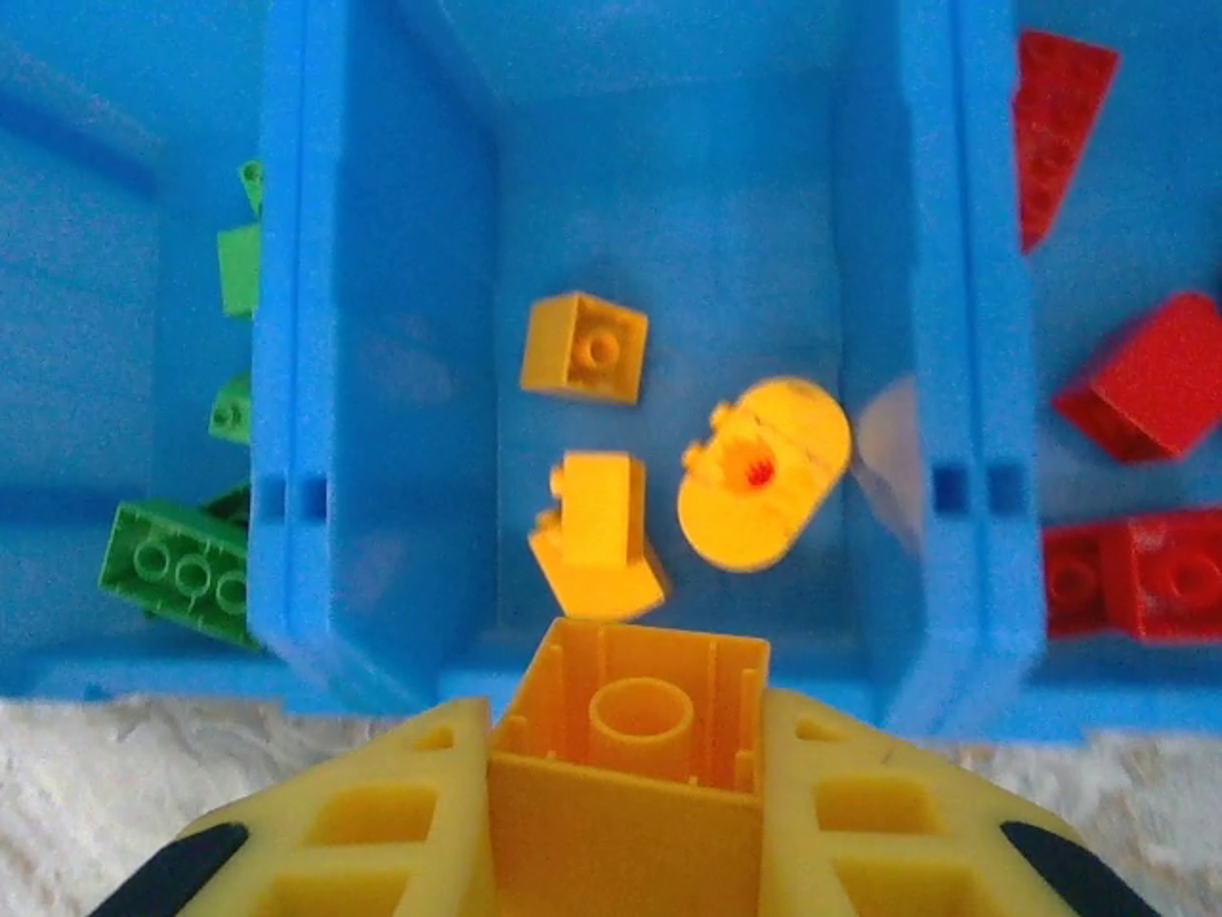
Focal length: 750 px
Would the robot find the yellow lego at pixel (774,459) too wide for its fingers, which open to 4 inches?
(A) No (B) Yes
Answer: (A)
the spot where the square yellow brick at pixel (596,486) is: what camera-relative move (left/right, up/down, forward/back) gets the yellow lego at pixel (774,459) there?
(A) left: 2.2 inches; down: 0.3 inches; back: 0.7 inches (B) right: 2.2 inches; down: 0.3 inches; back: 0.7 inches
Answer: (A)
